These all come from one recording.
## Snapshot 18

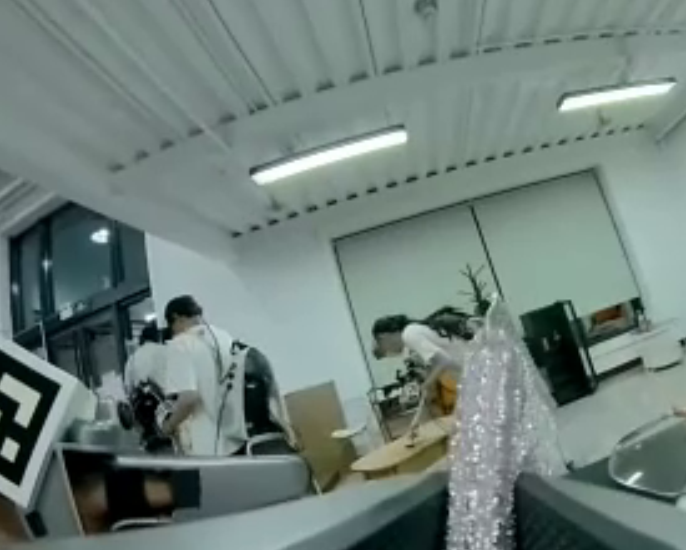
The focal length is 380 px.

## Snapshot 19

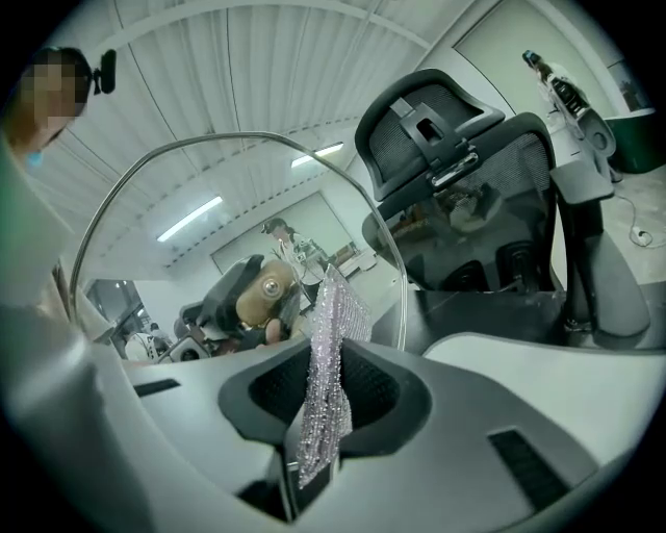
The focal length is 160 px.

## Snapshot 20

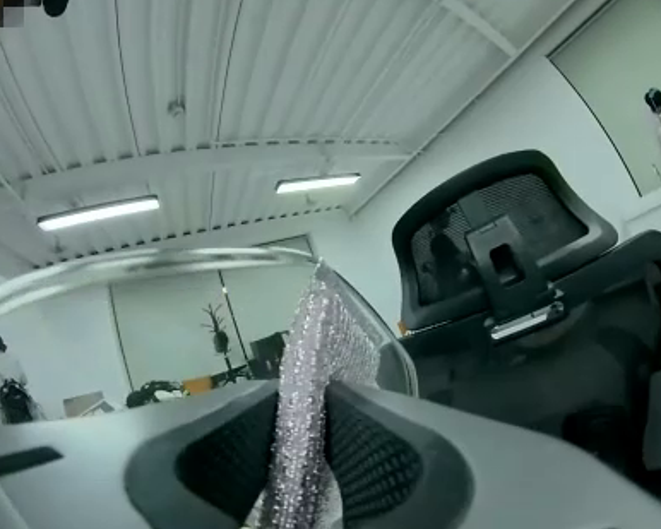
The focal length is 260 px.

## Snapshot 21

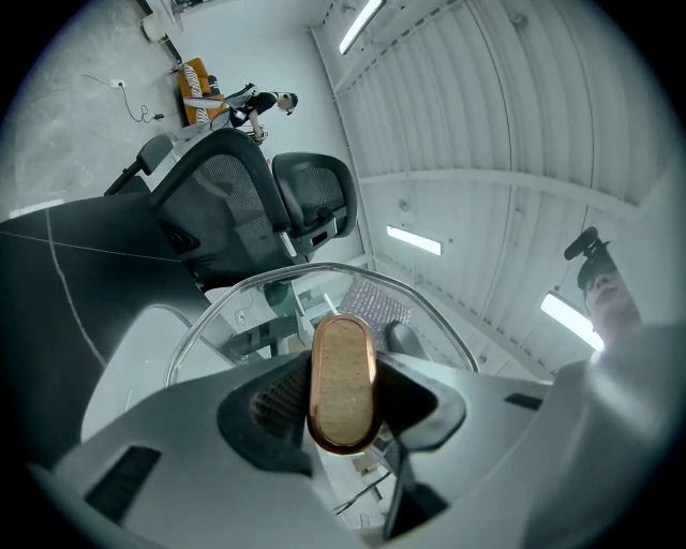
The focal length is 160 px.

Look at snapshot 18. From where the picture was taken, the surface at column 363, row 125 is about three hundred seventeen centimetres away.
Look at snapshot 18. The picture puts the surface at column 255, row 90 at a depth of two hundred fifty-nine centimetres.
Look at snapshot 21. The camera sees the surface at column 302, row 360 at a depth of nine centimetres.
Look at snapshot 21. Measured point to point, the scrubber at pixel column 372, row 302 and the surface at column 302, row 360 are eleven centimetres apart.
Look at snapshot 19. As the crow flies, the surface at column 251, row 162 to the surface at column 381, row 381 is two hundred eighty-four centimetres.
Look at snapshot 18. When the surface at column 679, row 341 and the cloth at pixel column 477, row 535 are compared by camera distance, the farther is the surface at column 679, row 341.
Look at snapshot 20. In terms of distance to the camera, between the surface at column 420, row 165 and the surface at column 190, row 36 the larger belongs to the surface at column 420, row 165.
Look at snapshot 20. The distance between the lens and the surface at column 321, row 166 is three hundred twenty-eight centimetres.
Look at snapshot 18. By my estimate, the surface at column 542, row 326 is three hundred sixty-one centimetres from the camera.
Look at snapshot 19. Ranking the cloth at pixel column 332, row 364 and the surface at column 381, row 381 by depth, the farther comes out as the cloth at pixel column 332, row 364.
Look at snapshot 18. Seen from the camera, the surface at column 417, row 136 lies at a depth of three hundred forty-nine centimetres.
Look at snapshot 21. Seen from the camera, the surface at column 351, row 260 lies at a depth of four hundred twenty-three centimetres.
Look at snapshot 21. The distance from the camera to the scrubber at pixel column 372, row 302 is eighteen centimetres.
